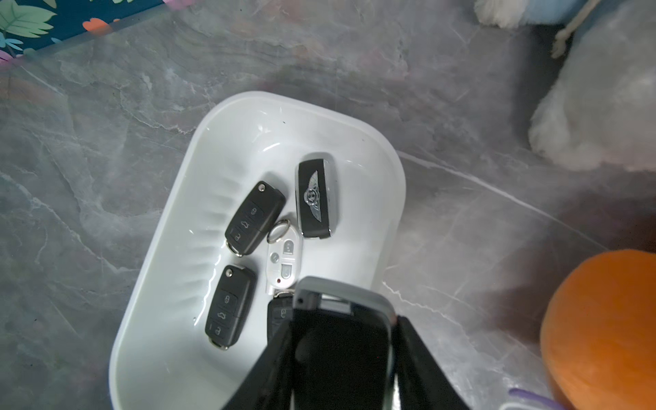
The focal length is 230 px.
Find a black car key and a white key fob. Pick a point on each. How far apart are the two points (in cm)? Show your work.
Black car key: pixel (254, 219), depth ≈ 20.6 cm
White key fob: pixel (285, 248), depth ≈ 20.6 cm
Gap in the image plane ≈ 3.7 cm
Depth gap = 20.6 - 20.6 = 0.0 cm
Straight-line distance = sqrt(gap in the image plane^2 + depth gap^2) = sqrt(3.7^2 + 0.0^2) = 3.7 cm
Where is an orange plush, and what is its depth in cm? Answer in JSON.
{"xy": [598, 338], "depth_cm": 11.7}
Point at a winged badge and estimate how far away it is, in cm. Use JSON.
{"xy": [311, 195], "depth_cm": 19.8}
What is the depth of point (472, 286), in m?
0.19
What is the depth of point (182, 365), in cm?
19.4
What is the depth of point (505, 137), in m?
0.20
